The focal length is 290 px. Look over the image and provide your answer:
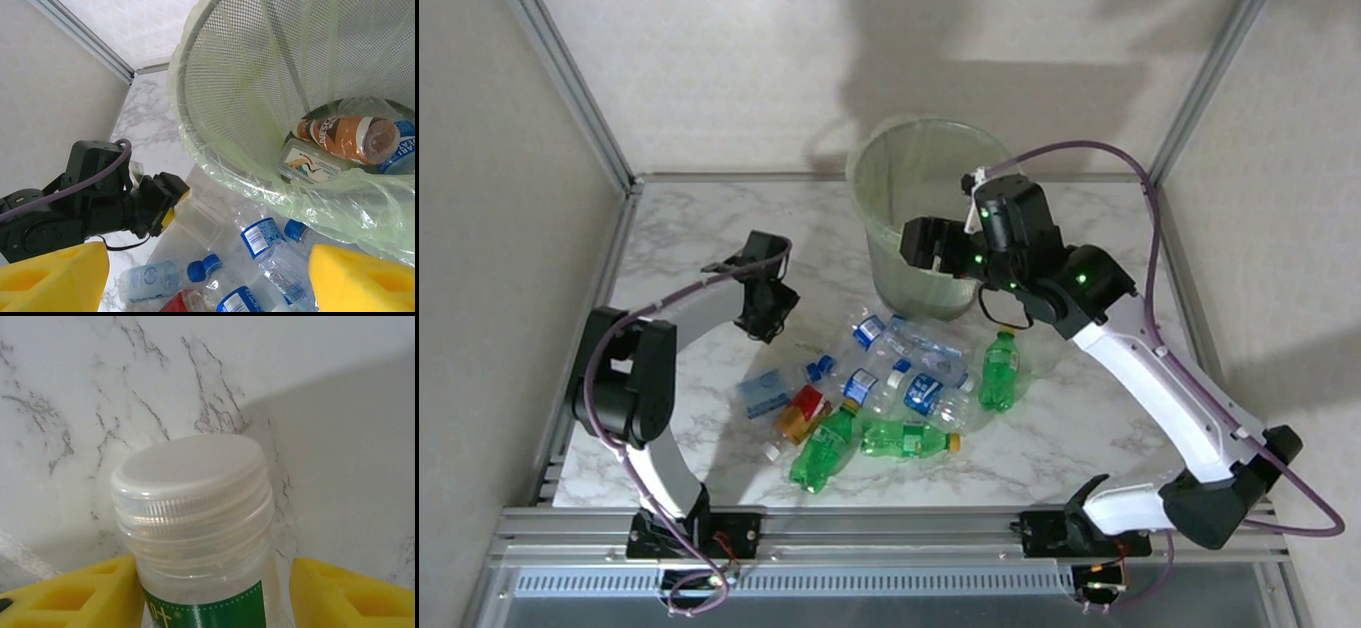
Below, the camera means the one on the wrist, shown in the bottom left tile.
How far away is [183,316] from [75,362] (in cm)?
3.6

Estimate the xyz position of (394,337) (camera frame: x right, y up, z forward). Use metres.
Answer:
(0.075, 0.054, 0.116)

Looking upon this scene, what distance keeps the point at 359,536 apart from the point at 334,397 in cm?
7.3

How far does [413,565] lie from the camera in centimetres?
16.5

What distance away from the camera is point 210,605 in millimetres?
79

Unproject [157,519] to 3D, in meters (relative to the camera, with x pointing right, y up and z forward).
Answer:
(-0.013, -0.012, 0.075)

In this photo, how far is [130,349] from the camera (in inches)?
3.58

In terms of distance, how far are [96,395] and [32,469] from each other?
0.031 metres

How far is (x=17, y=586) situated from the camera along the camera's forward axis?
4.05 inches

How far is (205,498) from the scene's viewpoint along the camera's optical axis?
0.074 metres

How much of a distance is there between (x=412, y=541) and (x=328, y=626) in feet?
0.426

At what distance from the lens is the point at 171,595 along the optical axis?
0.080m

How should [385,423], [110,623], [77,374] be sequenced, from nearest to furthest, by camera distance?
1. [110,623]
2. [77,374]
3. [385,423]

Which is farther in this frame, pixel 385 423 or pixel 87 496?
pixel 385 423

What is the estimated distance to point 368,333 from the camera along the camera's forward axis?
112 mm

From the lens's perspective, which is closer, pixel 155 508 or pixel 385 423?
pixel 155 508

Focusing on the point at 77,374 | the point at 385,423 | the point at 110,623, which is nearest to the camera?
the point at 110,623

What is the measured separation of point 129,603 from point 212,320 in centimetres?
8.9

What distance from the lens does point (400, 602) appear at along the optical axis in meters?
0.062

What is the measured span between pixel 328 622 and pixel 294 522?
0.229 ft

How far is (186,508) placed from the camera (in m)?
0.073

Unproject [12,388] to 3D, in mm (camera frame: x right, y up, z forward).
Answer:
(-56, 24, 85)

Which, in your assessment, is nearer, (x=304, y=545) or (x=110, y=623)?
(x=110, y=623)
